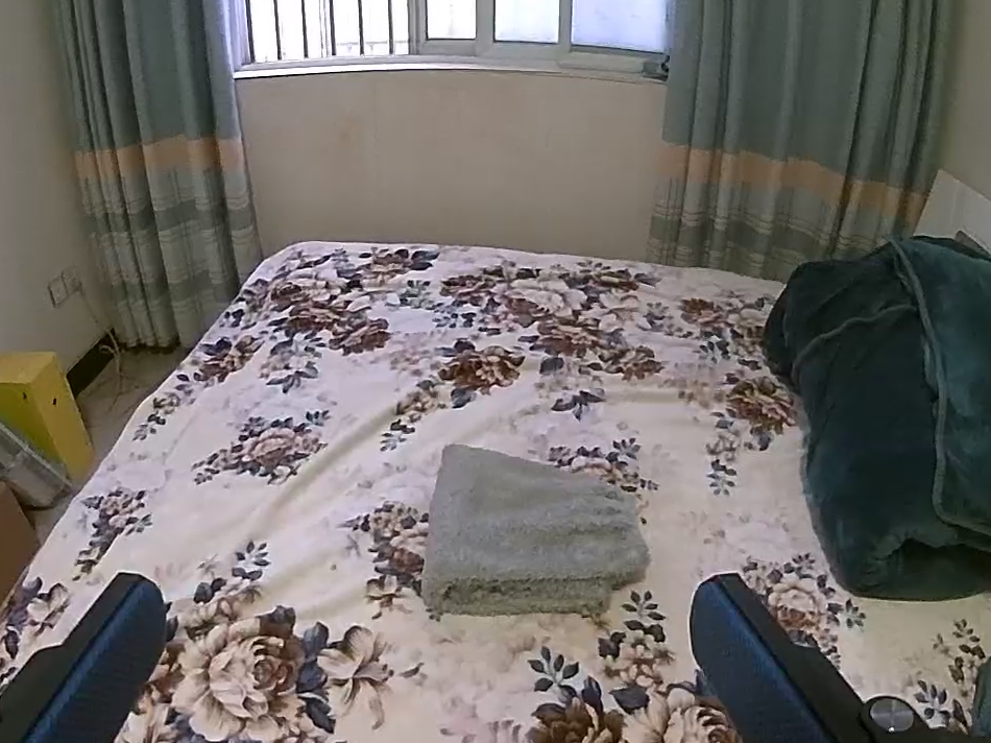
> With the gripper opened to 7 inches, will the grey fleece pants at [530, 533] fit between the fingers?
no
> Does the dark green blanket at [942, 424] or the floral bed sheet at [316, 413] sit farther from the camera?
the floral bed sheet
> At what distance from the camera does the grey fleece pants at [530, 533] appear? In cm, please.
84.1 centimeters
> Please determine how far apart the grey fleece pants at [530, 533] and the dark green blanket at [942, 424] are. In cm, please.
65.1 centimeters
